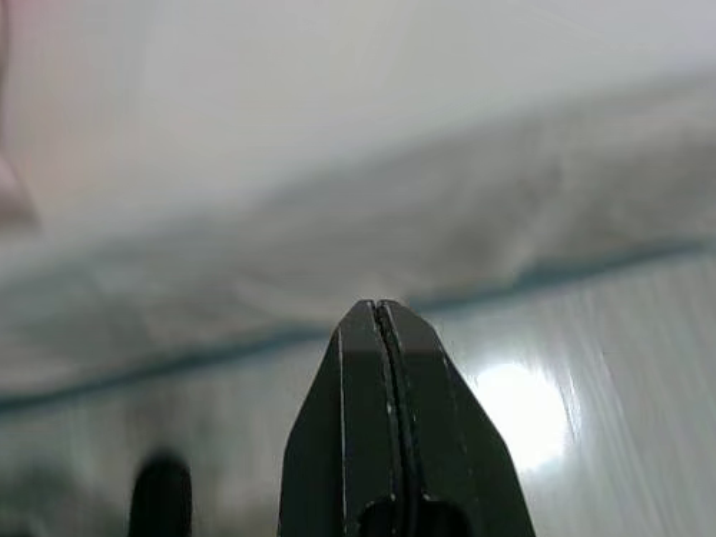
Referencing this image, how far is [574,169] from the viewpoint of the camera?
0.372 m

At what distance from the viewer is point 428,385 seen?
81 millimetres

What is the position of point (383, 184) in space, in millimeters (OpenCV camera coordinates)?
(14, -48, 341)

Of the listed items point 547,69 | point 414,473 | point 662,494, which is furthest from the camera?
point 662,494

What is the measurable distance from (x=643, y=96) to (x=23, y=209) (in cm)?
35.3

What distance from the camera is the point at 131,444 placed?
28.41 inches

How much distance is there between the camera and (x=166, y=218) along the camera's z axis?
0.334 meters

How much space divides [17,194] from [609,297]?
0.661 m

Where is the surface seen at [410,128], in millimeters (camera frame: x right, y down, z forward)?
(28, -76, 322)

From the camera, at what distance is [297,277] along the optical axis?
416mm

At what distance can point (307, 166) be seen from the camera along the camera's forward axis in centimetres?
32.6

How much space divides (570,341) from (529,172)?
0.423 m

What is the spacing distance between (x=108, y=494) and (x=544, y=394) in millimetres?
534

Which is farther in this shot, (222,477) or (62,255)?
(222,477)

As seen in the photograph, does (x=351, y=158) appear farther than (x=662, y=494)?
No

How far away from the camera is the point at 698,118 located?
0.346 m

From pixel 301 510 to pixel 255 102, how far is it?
295 millimetres

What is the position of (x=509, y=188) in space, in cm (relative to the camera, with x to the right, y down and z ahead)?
(9.5, -5.0, 37.9)

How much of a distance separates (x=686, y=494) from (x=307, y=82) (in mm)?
640

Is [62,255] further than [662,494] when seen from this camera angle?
No

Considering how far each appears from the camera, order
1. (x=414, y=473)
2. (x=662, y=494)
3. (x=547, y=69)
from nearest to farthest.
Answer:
(x=414, y=473)
(x=547, y=69)
(x=662, y=494)

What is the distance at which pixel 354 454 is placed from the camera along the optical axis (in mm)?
71

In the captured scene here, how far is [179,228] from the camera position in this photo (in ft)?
1.111
